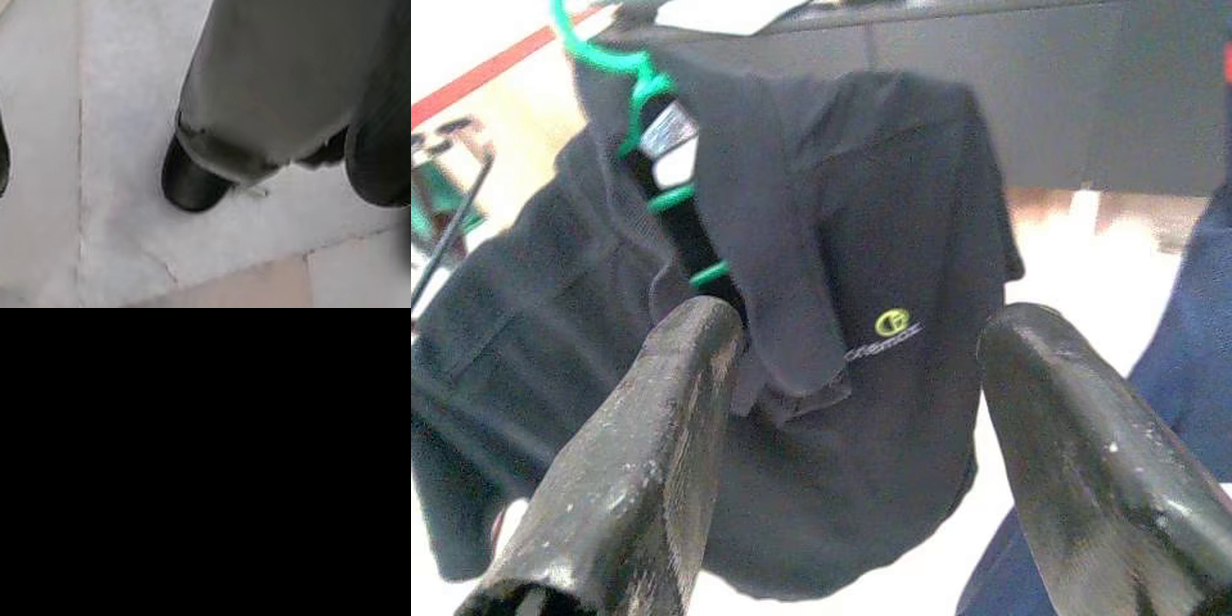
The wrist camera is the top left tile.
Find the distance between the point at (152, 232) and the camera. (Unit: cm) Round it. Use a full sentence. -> Along the camera's viewing axis, the point at (152, 232) is 59 centimetres out.
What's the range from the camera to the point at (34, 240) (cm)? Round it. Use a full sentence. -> The point at (34, 240) sits 57 centimetres from the camera.
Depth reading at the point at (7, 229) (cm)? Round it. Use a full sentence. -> From the lens, the point at (7, 229) is about 57 centimetres away.
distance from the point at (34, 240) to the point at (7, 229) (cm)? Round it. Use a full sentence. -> The distance from the point at (34, 240) to the point at (7, 229) is 3 centimetres.
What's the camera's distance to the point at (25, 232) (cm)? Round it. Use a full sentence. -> The point at (25, 232) is at a depth of 57 centimetres.
